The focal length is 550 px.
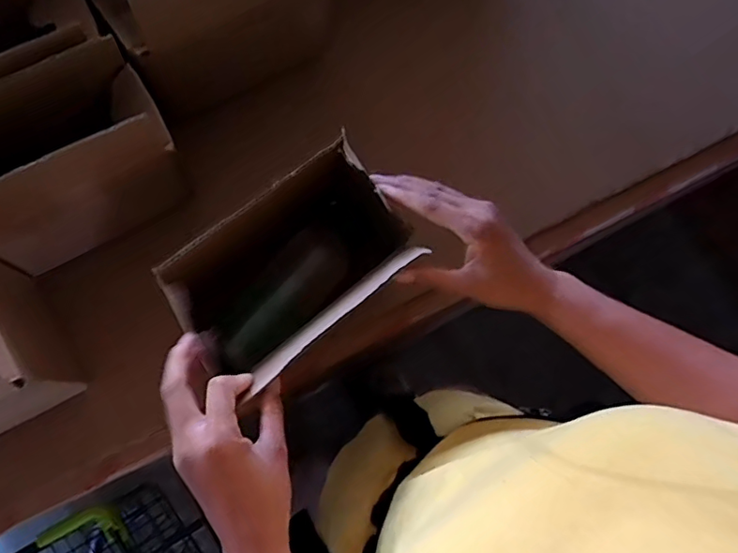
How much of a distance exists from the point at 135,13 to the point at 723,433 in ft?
1.666

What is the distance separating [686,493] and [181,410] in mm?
279

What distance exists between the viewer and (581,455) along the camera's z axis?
29.3 cm

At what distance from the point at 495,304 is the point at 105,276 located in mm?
482

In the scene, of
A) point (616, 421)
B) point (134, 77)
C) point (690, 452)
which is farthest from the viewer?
point (134, 77)

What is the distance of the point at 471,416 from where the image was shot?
1.748 ft

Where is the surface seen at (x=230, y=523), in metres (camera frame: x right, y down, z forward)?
(-0.091, 0.159, 0.350)

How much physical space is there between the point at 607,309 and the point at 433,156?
2.908 feet

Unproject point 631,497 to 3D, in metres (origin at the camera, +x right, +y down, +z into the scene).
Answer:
(0.111, 0.096, 0.261)

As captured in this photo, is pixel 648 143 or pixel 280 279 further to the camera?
pixel 648 143

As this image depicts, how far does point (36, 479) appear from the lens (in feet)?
1.811

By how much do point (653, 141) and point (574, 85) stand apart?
145 millimetres

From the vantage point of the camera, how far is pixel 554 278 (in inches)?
18.28

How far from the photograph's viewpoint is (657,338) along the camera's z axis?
0.448m

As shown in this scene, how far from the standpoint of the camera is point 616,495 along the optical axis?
0.265 meters

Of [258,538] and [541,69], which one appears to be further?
[541,69]

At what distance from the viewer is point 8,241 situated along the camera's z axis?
454mm

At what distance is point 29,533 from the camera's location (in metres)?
1.029

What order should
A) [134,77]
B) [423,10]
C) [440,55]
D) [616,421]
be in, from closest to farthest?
1. [616,421]
2. [134,77]
3. [423,10]
4. [440,55]

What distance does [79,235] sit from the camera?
50.4 centimetres

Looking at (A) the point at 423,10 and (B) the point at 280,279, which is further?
(A) the point at 423,10

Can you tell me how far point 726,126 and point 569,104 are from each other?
23.4cm

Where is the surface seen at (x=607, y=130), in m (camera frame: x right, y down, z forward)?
(0.375, -0.237, 0.957)
